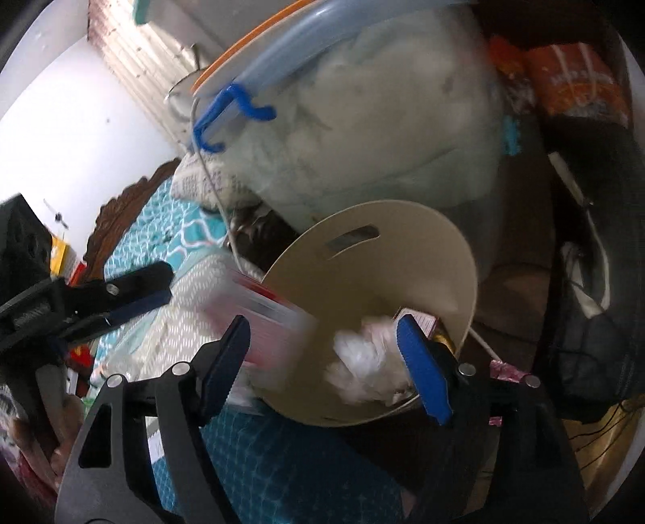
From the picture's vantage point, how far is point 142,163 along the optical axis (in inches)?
69.78

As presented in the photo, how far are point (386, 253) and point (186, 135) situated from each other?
2182 mm

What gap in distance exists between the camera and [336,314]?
1.031ft

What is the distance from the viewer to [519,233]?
1.074ft

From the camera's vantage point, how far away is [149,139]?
69.41 inches

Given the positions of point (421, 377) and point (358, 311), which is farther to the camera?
point (358, 311)

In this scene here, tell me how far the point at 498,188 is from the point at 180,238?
0.76 meters

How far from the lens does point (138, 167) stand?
1.75 meters

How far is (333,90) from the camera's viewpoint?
16.9 centimetres

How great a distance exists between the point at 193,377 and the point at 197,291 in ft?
1.13

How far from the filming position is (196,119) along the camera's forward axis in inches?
10.16

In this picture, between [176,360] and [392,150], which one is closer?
[392,150]

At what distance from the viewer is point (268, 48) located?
0.14 meters

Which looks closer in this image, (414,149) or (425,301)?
(414,149)

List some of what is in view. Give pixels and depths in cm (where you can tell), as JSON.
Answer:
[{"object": "bin wall", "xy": [403, 250], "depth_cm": 26.7}, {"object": "crumpled paper ball", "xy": [365, 362]}]

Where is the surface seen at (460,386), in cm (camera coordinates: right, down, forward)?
(4.4, 4.0, 6.2)

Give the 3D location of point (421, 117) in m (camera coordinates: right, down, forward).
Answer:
(0.079, -0.113, 0.164)

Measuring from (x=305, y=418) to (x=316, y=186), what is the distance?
25.8 cm
